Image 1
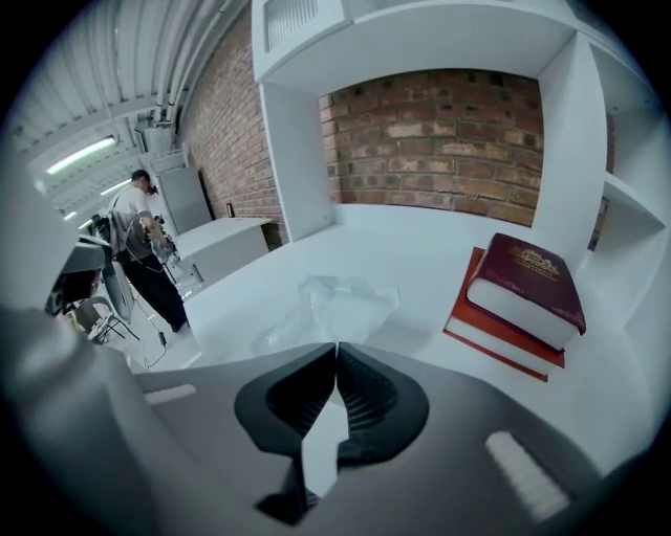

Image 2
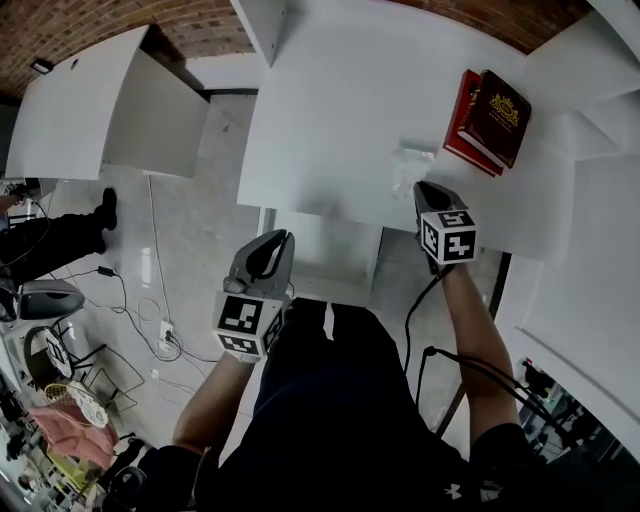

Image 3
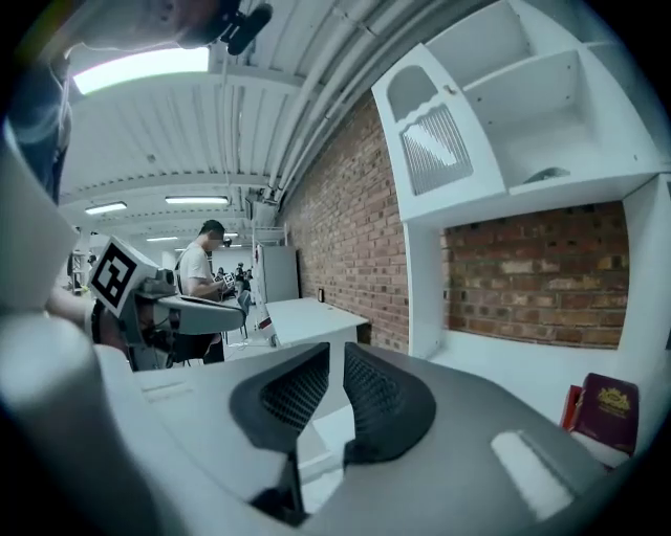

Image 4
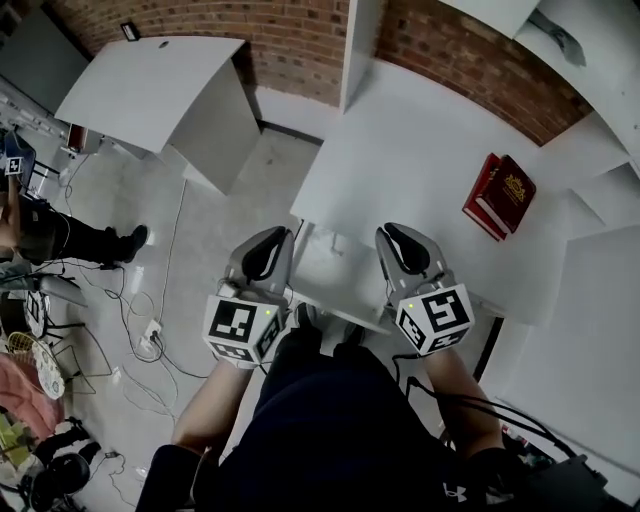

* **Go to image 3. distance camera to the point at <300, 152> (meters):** 1.585
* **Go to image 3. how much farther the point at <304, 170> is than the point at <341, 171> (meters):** 0.759
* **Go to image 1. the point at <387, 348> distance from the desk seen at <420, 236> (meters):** 0.400
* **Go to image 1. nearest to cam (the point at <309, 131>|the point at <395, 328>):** point at <395, 328>
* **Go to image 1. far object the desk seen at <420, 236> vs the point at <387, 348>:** desk seen at <420, 236>
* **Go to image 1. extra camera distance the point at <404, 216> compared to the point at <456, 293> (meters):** 0.248
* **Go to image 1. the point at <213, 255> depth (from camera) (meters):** 0.738
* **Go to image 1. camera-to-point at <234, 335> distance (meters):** 0.208
